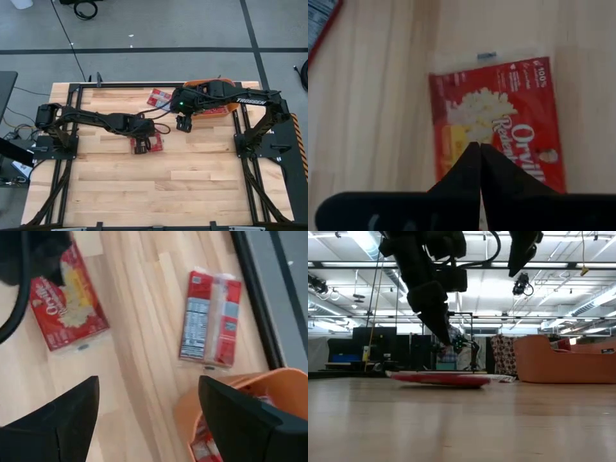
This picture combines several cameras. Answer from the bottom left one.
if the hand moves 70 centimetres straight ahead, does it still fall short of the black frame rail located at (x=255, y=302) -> No
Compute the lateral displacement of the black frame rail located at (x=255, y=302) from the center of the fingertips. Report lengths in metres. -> Right: 0.223 metres
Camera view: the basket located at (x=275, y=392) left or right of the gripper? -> Right
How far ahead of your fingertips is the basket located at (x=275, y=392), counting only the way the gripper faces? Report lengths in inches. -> 7.2 inches
